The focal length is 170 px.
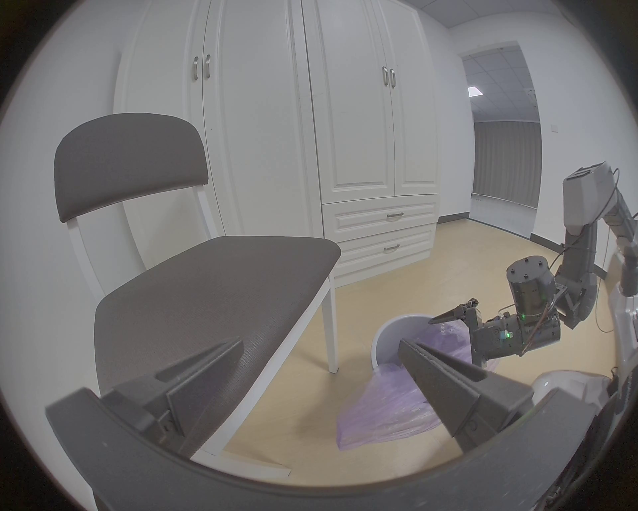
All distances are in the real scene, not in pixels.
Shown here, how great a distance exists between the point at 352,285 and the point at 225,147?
2.824 feet

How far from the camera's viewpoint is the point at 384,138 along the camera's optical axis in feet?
2.209

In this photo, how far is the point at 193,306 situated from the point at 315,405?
45.8 cm

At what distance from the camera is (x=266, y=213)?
647 millimetres

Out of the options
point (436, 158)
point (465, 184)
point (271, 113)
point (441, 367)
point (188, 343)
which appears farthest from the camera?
point (465, 184)

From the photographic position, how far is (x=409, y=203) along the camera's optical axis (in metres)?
0.853

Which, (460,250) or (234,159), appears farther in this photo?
(460,250)

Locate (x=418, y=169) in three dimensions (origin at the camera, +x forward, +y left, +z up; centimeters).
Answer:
(79.4, -54.0, 47.2)

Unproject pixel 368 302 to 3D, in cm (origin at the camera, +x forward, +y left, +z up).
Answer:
(78.7, -23.8, -22.3)

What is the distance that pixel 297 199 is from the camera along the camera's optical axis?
665mm

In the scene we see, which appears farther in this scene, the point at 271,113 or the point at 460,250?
the point at 460,250

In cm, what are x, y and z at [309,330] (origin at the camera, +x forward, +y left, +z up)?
(67.8, 3.7, -30.6)

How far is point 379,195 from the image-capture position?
776 millimetres

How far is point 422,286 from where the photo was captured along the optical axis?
2.750ft

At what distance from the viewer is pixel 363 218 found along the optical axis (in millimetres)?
794

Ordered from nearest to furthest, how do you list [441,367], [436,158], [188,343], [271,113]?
[441,367] → [188,343] → [271,113] → [436,158]

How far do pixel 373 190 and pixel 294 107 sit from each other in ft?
1.614

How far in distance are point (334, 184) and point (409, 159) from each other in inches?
18.00

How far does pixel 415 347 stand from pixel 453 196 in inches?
95.00

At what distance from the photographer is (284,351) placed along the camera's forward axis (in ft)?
0.664

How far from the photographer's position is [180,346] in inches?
4.44

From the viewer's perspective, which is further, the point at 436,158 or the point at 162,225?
the point at 436,158

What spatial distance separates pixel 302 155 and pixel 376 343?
659mm
